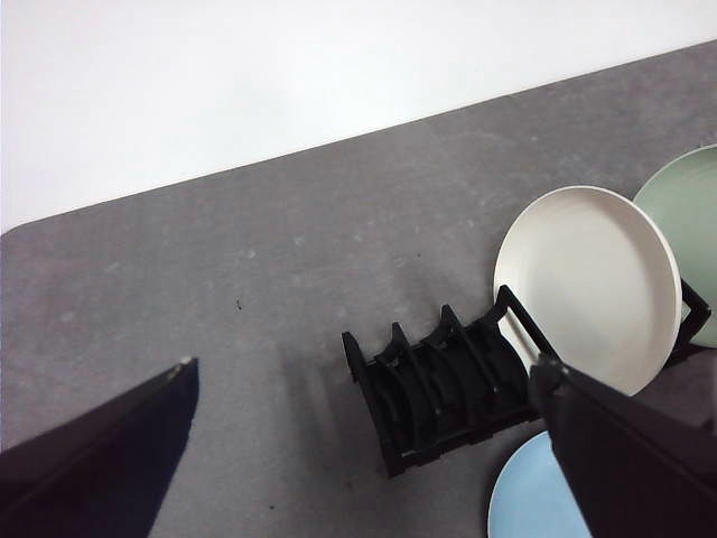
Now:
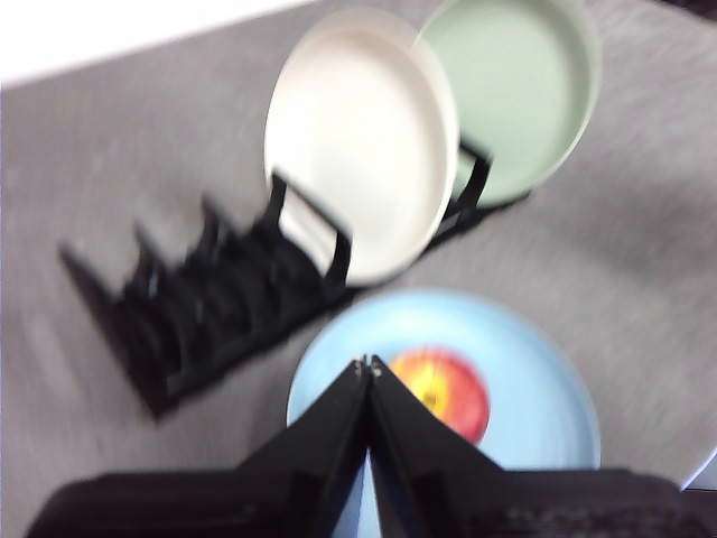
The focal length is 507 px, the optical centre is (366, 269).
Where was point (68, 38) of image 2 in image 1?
[343, 120]
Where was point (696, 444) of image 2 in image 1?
out of view
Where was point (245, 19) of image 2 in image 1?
[485, 100]
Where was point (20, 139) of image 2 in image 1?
[303, 207]
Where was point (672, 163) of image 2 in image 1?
out of view
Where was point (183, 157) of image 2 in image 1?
[422, 242]
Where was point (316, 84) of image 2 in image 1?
[555, 225]
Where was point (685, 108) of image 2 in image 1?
out of view
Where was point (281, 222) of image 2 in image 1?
[500, 324]
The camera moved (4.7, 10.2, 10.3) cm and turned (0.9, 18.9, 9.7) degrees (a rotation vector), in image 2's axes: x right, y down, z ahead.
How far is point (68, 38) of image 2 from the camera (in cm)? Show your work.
Match in image 1: (343, 120)
Lens distortion: small
With the camera's turn undone = (343, 120) rotated by (-0.9, -18.9, -9.7) degrees = (140, 138)
Disparity in y = 138 - 38 = 100 px
Pixels from centre = 138 - 269 = -131 px
Depth = (focal length × move down - pixels from centre × move ahead) / disparity = (507 × 10.2 - (-131) × 10.3) / 100 = (5171.4 - (-1349.3)) / 100 = 6520.7 / 100 = 65.2 cm
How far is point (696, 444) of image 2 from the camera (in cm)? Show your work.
Match in image 1: out of view, so can't triangulate
Depth by eye ≈ 35.1 cm
